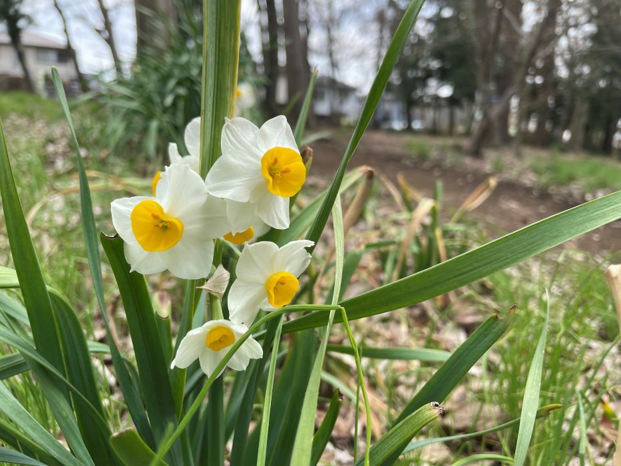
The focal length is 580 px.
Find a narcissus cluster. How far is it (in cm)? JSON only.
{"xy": [225, 218], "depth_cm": 19.7}
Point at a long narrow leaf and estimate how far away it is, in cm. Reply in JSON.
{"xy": [97, 275], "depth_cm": 23.1}
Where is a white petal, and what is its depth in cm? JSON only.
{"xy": [235, 178], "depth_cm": 19.1}
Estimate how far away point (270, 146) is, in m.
0.197
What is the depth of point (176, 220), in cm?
18.9
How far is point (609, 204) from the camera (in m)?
0.195
